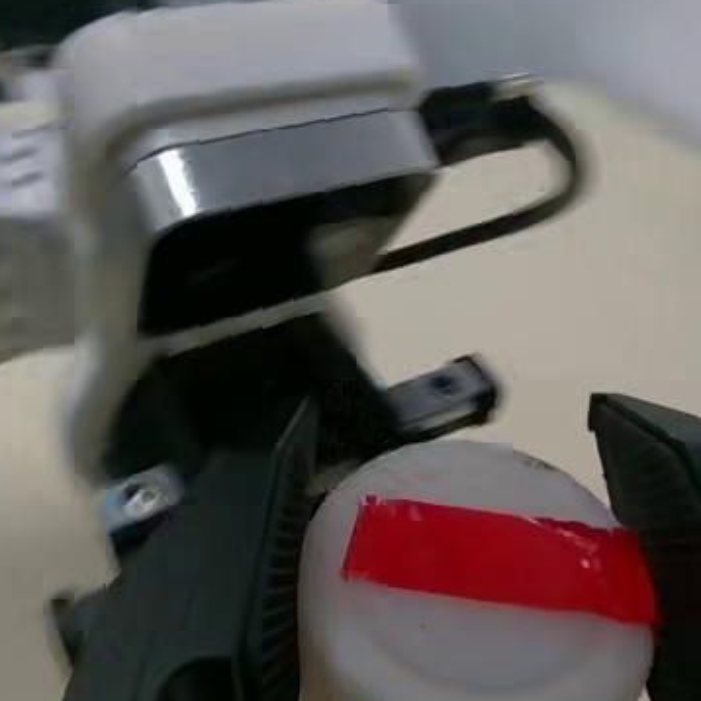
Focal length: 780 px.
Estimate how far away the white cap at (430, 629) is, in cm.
7.9
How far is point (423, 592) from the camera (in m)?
0.078
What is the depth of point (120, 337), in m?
0.130
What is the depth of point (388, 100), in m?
0.104
